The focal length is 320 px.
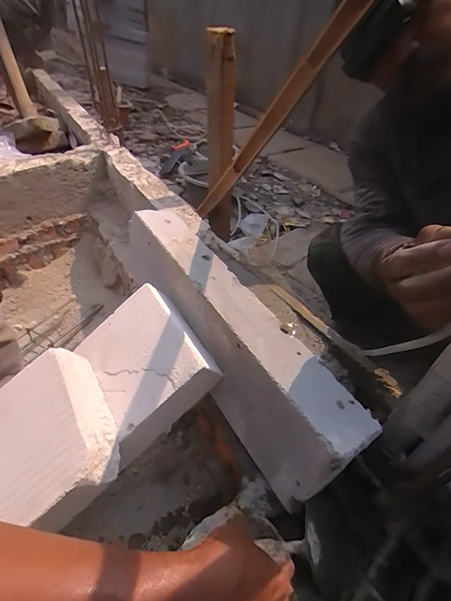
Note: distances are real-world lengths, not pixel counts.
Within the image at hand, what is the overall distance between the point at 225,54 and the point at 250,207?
3.097 feet

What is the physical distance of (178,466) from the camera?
0.676 m

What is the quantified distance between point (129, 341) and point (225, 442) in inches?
9.64

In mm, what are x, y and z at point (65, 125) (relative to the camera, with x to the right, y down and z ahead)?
(-648, -708, 1287)

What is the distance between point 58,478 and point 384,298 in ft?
1.866

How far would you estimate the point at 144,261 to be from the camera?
0.675 m

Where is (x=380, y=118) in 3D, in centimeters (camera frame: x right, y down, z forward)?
(28.1, -33.1, 57.8)

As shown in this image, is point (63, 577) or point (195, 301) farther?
point (195, 301)

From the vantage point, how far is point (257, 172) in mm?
1742

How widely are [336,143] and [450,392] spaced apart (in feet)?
6.815

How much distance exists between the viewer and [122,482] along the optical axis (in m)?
0.663

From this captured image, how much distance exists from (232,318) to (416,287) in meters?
0.229

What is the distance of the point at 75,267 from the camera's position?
1019mm

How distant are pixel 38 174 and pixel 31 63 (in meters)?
1.218

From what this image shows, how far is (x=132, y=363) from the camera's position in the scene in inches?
19.35

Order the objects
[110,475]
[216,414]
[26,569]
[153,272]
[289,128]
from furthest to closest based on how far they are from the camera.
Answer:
[289,128], [153,272], [216,414], [110,475], [26,569]

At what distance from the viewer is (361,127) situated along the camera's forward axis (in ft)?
2.157

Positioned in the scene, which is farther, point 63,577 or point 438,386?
point 438,386

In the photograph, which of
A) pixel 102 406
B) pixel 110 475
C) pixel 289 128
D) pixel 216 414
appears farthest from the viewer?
pixel 289 128

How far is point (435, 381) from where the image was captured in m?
0.342

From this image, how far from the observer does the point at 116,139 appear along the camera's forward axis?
97.9 cm

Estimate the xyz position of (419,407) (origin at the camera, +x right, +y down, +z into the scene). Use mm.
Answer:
(228, 125, 373)

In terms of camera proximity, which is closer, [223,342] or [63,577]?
[63,577]
